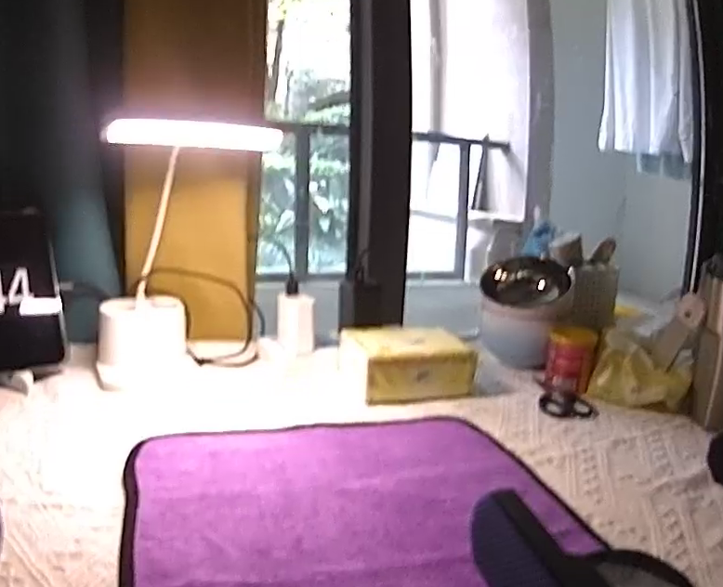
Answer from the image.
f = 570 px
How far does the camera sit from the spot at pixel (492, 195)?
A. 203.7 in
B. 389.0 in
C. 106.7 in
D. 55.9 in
C
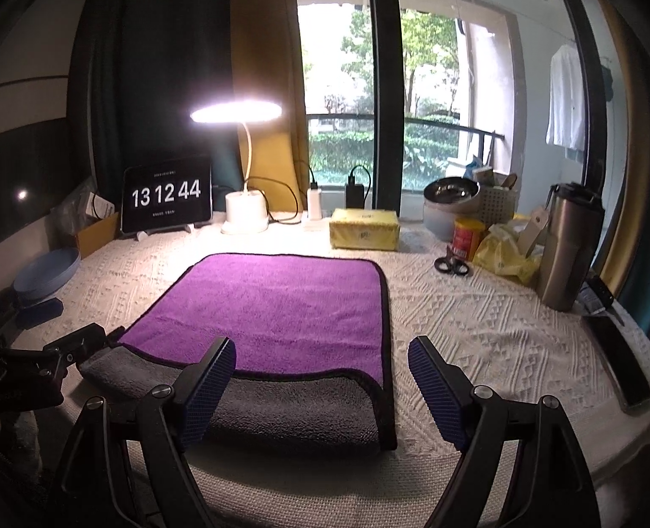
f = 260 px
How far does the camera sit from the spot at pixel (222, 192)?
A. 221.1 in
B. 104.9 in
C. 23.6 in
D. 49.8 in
C
